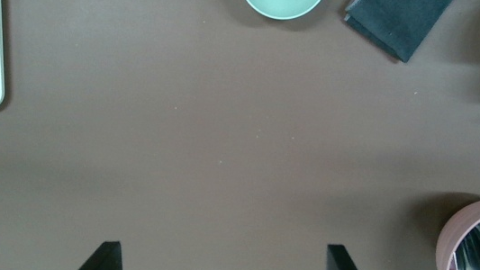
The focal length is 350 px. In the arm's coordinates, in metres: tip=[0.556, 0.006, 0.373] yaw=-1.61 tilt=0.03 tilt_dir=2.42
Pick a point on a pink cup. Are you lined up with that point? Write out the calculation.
Pink cup: pixel (465, 220)
Spot straight below the gripper: (245, 130)
Error right in the image ≈ 0.300 m
Error up in the image ≈ -0.118 m
Image right, in the arm's axes = (cos(yaw), sin(yaw)) = (cos(-1.61), sin(-1.61)) = (-0.039, -0.999)
Image up, in the arm's axes = (-sin(yaw), cos(yaw)) = (0.999, -0.039)
Move = error right · image right + error up · image up = 0.300 · (-0.039, -0.999) + (-0.118) · (0.999, -0.039) = (-0.130, -0.295) m
Target = tip + move = (0.556, 0.006) + (-0.130, -0.295) = (0.426, -0.289) m
Length of the move = √((-0.130)² + (-0.295)²) = 0.322 m
Lined up (within 0.02 m)? 0.322 ≥ 0.02, so no
